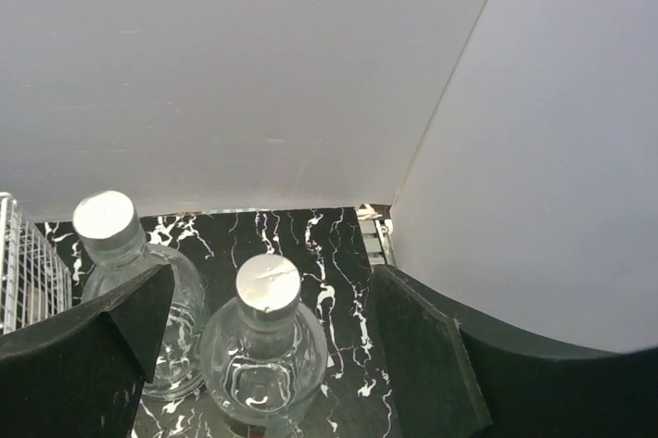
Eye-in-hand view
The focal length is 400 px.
(1) Is the end effector's horizontal position to the left of the silver cap near (x=105, y=220)? Yes or no?
Solution: No
(2) Would the gripper's fingertips be short of the silver cap near (x=105, y=220) after a 9.3 cm push forward? Yes or no?
Solution: No
